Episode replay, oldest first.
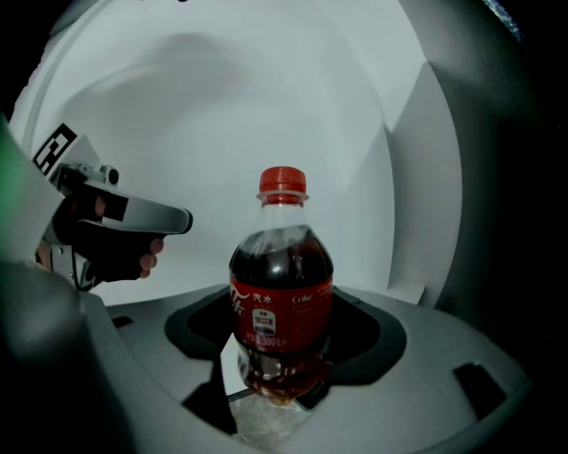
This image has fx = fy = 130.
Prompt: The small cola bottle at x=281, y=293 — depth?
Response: Somewhere near 5.8 centimeters.

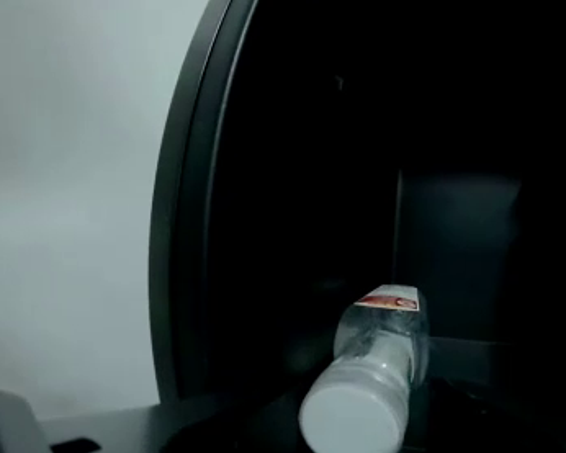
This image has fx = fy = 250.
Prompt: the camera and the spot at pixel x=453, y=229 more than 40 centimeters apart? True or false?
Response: false

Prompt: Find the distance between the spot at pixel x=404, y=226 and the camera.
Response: The camera is 31.1 centimeters from the spot at pixel x=404, y=226.

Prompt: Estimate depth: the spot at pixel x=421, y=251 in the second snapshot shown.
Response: It's roughly 29.5 centimeters from the lens.

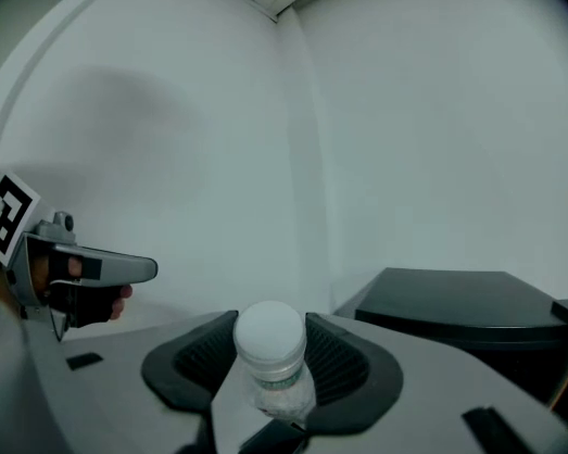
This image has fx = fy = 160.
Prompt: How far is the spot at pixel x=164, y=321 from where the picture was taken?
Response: Roughly 30.5 centimeters from the viewpoint.

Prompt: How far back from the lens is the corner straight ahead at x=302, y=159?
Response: Depth: 62.9 centimeters.

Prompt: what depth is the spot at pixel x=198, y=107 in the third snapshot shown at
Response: I'd estimate 39.7 centimeters.

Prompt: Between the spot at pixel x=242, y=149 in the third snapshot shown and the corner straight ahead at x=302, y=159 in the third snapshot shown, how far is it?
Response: Roughly 24.3 centimeters in a straight line.

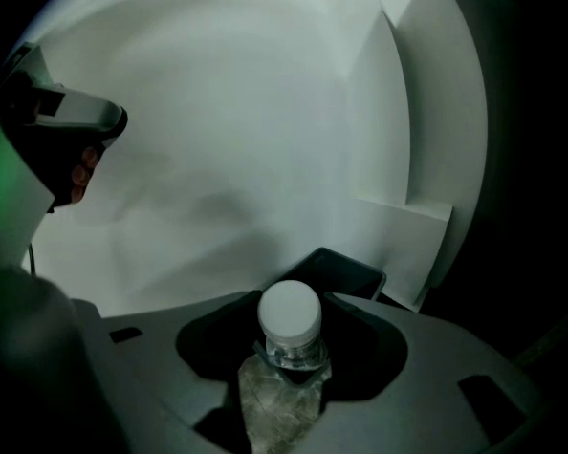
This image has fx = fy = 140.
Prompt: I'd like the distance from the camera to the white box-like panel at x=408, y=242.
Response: Roughly 27.2 centimeters from the viewpoint.

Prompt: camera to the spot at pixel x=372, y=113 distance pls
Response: Maybe 24.0 centimeters.

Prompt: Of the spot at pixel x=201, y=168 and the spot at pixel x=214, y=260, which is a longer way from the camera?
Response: The spot at pixel x=214, y=260 is the farther one.

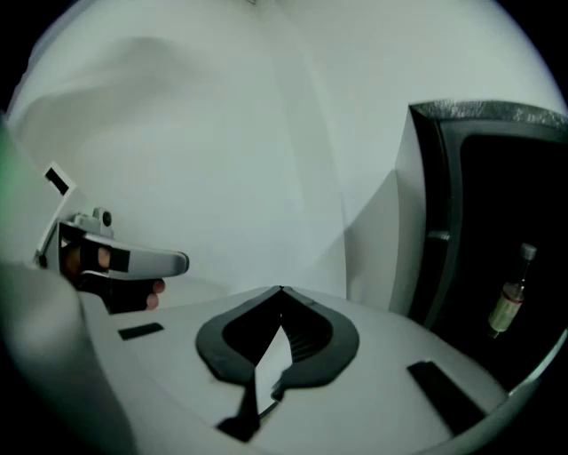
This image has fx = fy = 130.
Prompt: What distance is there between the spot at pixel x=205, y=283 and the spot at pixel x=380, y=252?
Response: They're about 55.5 centimeters apart.

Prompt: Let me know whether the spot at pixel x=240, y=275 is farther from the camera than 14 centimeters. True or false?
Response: true

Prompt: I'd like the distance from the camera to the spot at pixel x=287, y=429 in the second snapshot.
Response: The depth is 7.5 centimeters.

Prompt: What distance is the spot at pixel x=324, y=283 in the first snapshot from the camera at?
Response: Roughly 6.6 centimeters.

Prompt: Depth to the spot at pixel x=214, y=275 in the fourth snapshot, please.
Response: Maybe 26.4 centimeters.

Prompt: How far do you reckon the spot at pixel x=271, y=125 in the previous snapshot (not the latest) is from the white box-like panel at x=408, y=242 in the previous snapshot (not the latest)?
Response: approx 39.0 centimeters

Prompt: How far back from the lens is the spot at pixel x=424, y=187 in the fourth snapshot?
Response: Close to 26.4 centimeters.

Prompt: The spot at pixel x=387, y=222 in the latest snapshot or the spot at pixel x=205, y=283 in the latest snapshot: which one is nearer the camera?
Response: The spot at pixel x=205, y=283 in the latest snapshot.

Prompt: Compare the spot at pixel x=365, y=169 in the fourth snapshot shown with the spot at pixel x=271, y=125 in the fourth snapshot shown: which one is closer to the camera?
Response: The spot at pixel x=271, y=125 in the fourth snapshot shown is nearer.

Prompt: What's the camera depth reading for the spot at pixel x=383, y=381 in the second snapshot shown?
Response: That's 7.1 centimeters.

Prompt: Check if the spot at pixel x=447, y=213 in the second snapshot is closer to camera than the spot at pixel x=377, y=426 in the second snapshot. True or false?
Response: false

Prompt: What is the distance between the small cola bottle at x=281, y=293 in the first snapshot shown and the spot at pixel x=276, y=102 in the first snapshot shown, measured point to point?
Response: The distance is about 41.3 centimeters.

